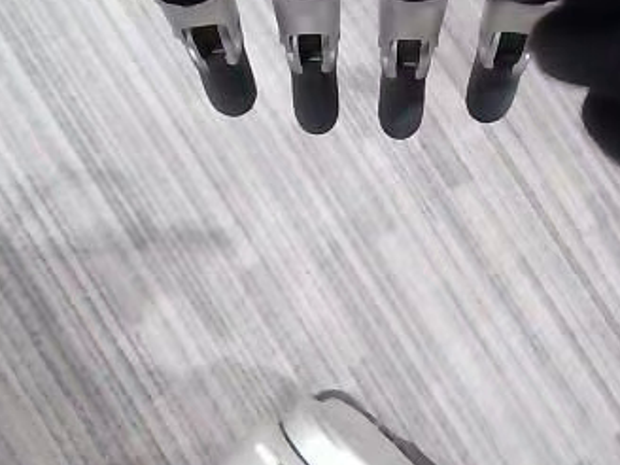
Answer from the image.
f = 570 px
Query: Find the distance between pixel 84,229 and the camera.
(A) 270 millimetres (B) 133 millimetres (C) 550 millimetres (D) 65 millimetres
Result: C
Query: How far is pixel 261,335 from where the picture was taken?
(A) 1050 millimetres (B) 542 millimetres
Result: B
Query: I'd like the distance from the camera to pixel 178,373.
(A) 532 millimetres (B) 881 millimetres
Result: A
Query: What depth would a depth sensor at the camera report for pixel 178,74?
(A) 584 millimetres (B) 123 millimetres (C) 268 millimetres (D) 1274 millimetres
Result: A
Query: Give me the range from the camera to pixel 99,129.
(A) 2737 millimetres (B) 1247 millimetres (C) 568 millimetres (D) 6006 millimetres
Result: C
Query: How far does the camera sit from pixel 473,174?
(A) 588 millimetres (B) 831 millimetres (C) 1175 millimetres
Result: A
